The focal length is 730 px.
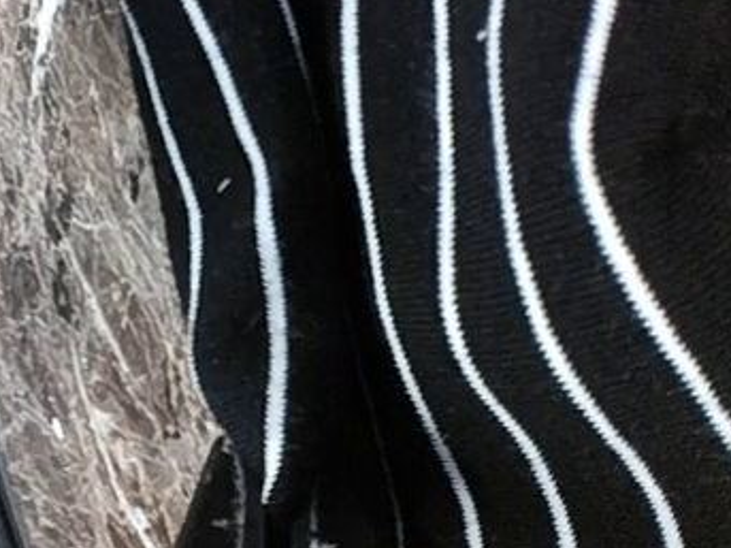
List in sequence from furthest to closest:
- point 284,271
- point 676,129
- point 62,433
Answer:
point 62,433
point 284,271
point 676,129

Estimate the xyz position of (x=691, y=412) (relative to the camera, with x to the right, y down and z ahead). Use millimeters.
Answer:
(29, 13, 61)

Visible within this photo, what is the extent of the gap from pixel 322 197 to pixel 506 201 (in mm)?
23

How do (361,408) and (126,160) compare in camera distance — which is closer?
(361,408)

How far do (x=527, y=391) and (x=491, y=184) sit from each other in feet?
0.068

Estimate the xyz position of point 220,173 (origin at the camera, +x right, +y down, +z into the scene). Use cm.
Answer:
(-1.6, -1.1, 8.1)

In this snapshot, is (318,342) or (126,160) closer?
(318,342)

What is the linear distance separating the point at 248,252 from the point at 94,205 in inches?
2.40

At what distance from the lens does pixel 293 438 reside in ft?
0.248

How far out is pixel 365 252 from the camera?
0.081m

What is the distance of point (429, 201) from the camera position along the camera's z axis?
74mm

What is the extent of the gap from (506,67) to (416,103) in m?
0.012

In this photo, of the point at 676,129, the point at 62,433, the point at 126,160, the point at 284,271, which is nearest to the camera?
the point at 676,129

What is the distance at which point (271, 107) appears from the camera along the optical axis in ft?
0.259

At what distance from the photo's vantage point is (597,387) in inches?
2.61

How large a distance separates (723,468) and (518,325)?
0.95 inches

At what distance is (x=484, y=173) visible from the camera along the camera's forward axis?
6.9 cm

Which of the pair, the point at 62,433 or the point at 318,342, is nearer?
the point at 318,342

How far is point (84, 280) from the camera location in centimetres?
13.4

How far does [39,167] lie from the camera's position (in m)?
0.139

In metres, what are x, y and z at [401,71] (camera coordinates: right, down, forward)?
(0.004, -0.021, 0.075)

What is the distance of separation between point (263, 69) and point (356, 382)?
37 mm

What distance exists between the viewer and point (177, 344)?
117mm
